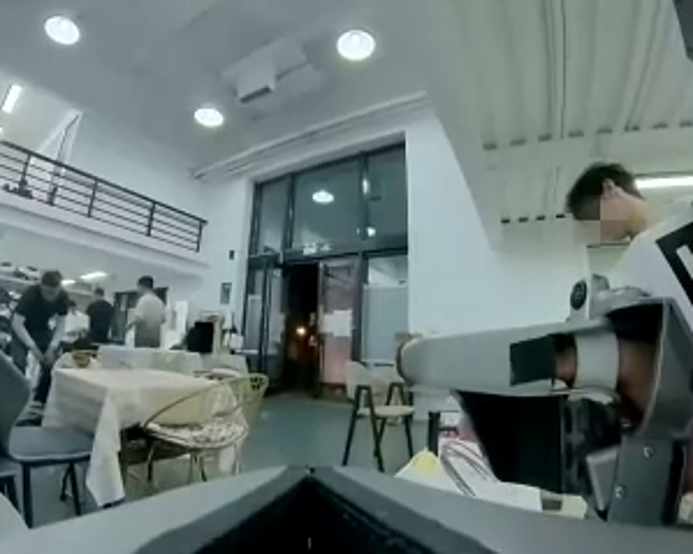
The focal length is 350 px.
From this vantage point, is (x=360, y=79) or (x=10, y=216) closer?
(x=10, y=216)

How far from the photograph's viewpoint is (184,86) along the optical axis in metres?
5.53

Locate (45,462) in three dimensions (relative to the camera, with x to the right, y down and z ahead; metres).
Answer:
(-0.966, 0.604, 0.799)

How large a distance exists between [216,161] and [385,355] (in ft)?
17.23

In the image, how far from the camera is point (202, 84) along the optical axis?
5.56 metres

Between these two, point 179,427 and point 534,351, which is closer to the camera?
point 534,351

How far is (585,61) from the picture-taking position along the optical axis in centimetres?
185.0

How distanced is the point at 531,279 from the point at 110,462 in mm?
4759

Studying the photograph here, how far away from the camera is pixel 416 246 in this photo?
5.17 meters

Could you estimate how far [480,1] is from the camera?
5.171ft

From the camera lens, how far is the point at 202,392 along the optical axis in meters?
1.41

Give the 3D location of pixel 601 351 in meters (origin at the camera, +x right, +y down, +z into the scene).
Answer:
(0.116, 0.032, 0.141)

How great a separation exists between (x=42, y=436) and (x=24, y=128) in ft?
20.73

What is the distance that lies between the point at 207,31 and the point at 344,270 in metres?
4.48

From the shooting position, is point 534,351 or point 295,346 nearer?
point 534,351

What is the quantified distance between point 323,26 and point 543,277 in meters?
4.67

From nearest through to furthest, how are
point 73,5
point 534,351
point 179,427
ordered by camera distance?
point 534,351 → point 179,427 → point 73,5

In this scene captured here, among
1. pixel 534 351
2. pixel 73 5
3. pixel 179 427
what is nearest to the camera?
pixel 534 351

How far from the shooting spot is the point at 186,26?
14.401 feet

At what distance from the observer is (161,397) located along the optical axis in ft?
4.04

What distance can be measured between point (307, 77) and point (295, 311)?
4042 millimetres

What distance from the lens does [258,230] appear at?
23.135 feet

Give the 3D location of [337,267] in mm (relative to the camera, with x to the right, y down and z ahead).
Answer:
(-156, -166, 6082)
